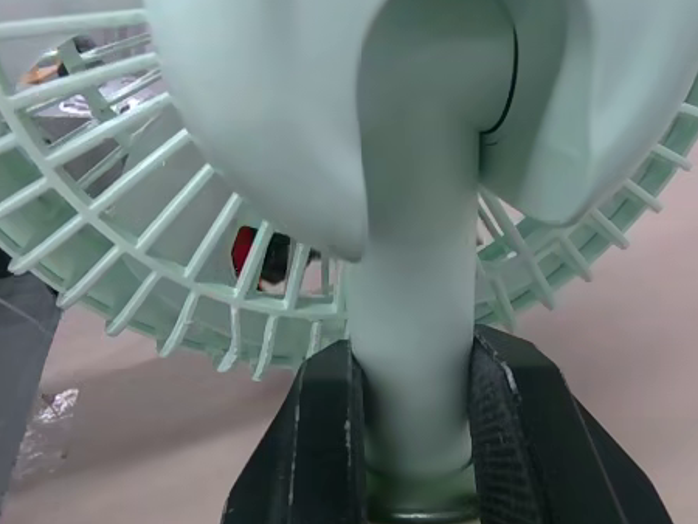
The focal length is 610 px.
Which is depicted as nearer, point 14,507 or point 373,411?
point 373,411

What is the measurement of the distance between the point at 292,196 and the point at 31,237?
5.0 centimetres

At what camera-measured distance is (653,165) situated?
0.105 m

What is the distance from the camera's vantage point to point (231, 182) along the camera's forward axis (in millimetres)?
60

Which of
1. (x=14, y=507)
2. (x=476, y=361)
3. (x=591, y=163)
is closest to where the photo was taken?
(x=591, y=163)

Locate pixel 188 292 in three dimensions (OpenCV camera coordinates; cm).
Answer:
(-2.4, 0.5, 9.4)

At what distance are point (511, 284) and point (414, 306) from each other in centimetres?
3.5

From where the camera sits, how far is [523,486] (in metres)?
0.063

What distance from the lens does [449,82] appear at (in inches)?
2.49

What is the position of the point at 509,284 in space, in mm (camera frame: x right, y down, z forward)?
(28, 4, 107)

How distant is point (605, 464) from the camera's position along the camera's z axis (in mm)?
64

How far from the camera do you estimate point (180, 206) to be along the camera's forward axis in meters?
0.090

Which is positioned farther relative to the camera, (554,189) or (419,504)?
(419,504)

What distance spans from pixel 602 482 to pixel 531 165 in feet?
0.113

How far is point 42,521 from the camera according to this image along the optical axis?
25.3 cm

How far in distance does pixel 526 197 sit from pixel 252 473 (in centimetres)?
4.3

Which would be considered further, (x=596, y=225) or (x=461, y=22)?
(x=596, y=225)

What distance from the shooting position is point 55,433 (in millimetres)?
299

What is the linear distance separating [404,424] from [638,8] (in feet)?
0.191

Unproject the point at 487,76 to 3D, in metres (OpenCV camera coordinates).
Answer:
(0.014, -0.019, 0.063)

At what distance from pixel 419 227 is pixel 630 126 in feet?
0.080

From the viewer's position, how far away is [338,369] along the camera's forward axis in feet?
0.260

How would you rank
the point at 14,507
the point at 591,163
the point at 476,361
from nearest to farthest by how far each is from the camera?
the point at 591,163 < the point at 476,361 < the point at 14,507
